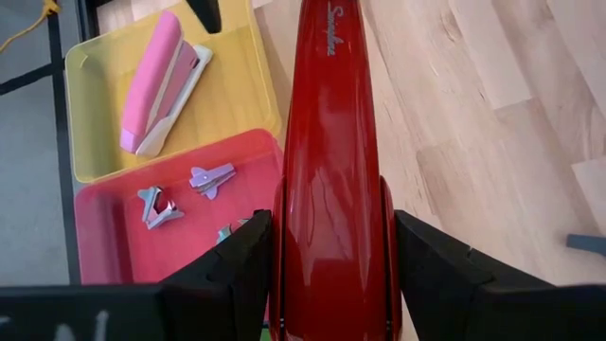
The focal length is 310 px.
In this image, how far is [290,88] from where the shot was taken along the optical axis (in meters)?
0.390

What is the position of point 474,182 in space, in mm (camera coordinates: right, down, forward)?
(181, 9, 326)

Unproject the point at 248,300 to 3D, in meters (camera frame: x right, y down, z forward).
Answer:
(-0.013, 0.029, 0.070)

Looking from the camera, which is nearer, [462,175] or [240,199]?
[462,175]

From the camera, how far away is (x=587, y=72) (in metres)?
0.319

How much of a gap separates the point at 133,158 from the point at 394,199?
0.342m

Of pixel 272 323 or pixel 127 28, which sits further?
pixel 127 28

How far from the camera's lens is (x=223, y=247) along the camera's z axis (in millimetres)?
76

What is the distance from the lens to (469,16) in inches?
13.95

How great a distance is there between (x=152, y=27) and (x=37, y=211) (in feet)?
5.407

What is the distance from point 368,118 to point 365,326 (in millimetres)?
63

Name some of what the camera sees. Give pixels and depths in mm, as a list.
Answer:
- pink bin (104, 236): 379 mm
- yellow bin (85, 123): 387 mm

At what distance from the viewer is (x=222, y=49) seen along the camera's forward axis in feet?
1.385

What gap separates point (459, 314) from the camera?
0.208 feet

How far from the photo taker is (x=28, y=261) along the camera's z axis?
1.475 metres

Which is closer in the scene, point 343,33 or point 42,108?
point 343,33

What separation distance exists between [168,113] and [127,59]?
111mm

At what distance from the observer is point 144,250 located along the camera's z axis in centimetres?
39.6
